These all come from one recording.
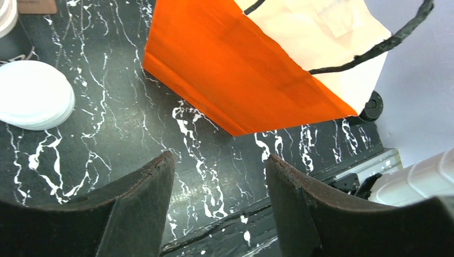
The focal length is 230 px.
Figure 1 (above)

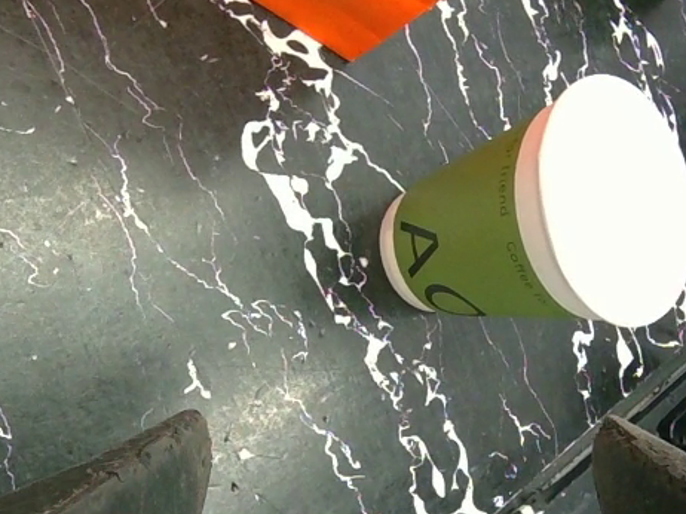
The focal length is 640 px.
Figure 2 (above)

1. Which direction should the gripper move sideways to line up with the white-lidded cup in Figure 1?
Left
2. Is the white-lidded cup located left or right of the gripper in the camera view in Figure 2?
Right
